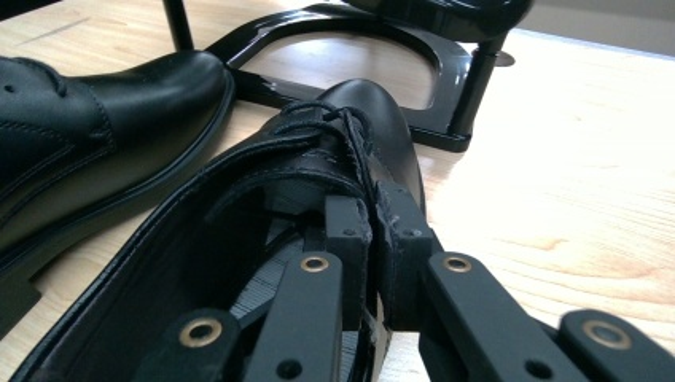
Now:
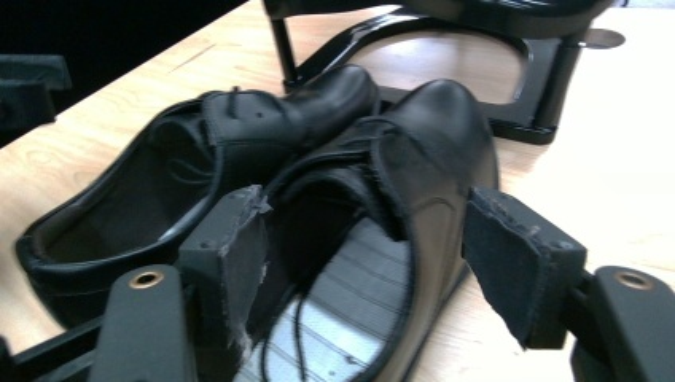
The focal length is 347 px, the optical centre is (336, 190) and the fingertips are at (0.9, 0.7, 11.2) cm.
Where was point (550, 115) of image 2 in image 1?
[465, 122]
